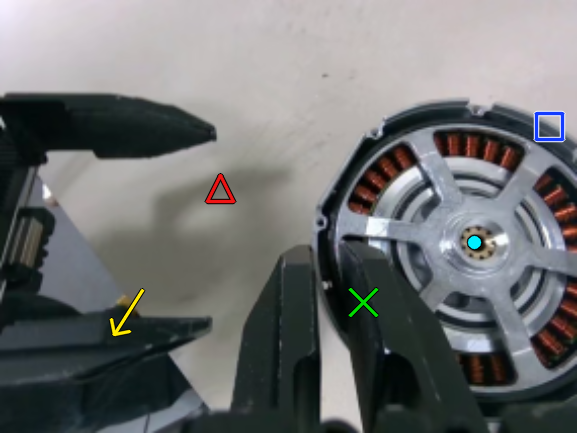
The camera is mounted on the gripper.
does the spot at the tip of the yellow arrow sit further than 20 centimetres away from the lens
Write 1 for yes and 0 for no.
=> 0
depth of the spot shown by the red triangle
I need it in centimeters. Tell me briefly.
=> Somewhere near 19 centimetres.
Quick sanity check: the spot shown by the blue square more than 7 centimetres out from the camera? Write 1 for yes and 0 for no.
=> 1
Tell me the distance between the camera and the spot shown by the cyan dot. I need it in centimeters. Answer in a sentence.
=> I'd say 9 centimetres.
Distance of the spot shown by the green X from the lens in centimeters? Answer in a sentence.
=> That's 7 centimetres.
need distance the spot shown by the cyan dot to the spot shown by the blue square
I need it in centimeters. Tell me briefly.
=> About 4 centimetres apart.
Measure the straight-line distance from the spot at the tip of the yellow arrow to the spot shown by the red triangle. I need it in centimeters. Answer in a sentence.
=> It comes to 10 centimetres.
